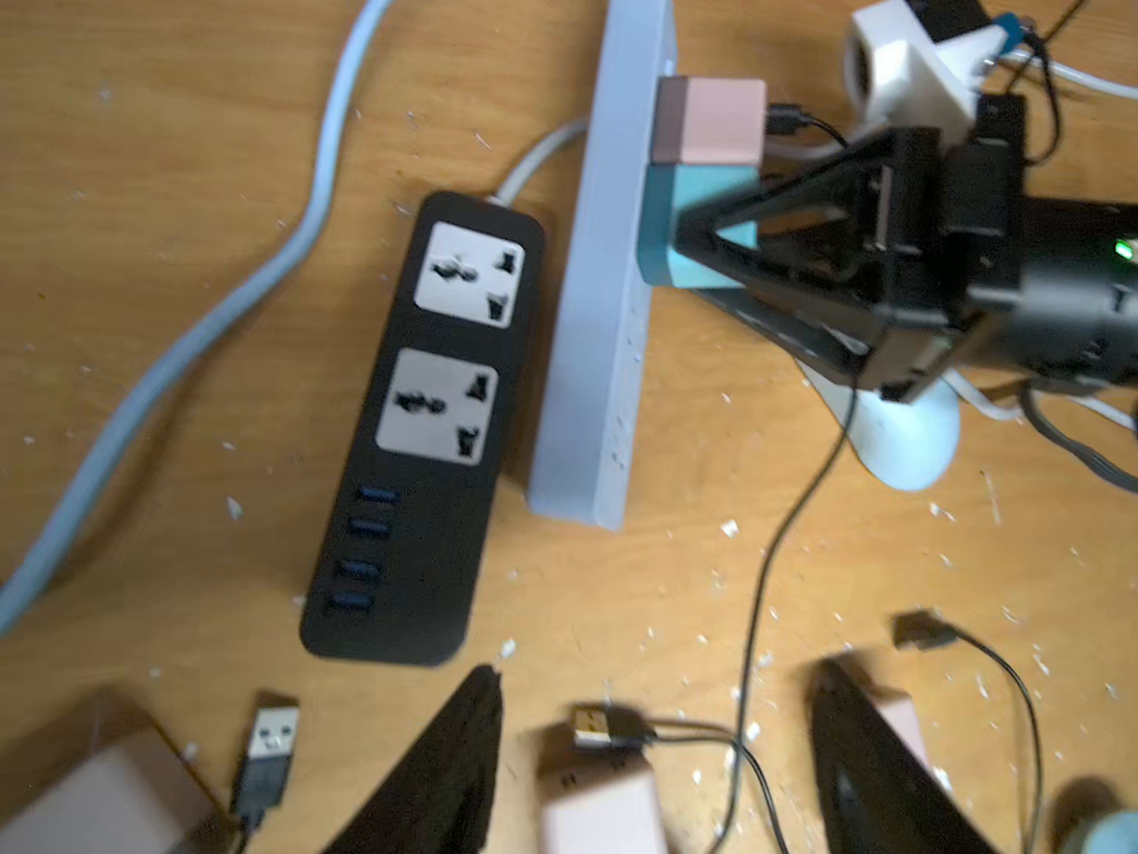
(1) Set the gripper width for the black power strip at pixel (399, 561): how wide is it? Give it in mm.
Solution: About 47 millimeters across.
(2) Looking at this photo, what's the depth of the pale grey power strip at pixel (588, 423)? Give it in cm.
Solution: I'd say 18.7 centimeters.
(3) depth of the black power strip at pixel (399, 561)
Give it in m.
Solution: It's about 0.169 meters away.
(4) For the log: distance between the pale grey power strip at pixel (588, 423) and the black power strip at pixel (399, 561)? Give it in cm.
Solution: Looks like 7.3 centimeters.
